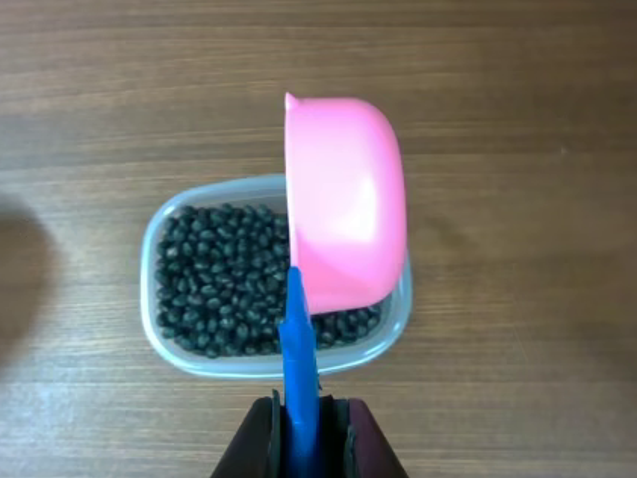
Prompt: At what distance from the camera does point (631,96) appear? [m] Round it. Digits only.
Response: 0.40

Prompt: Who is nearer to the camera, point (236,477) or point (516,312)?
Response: point (236,477)

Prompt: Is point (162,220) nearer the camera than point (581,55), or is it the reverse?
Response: point (162,220)

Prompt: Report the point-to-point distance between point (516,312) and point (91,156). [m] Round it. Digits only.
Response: 0.35

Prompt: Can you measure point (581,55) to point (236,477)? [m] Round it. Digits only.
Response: 0.45

